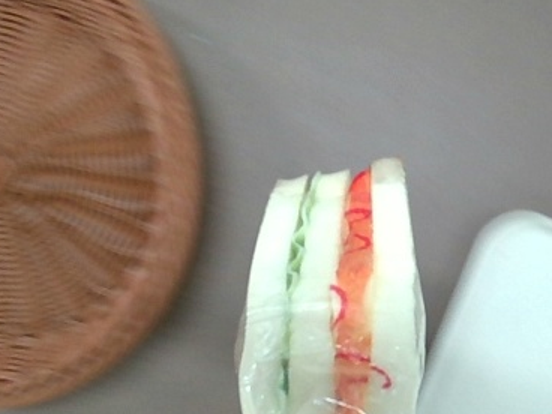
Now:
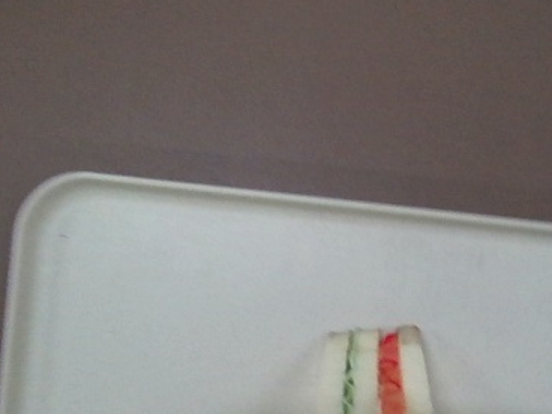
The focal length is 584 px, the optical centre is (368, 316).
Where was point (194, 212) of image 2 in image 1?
out of view
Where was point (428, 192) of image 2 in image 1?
out of view
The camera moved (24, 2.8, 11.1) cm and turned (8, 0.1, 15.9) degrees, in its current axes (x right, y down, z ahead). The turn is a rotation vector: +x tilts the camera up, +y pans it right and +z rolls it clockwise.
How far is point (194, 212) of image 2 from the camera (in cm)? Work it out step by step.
In image 1: out of view, so can't triangulate
Depth ≈ 29.7 cm
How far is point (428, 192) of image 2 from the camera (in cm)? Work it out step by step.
In image 1: out of view, so can't triangulate
Depth ≈ 30.2 cm
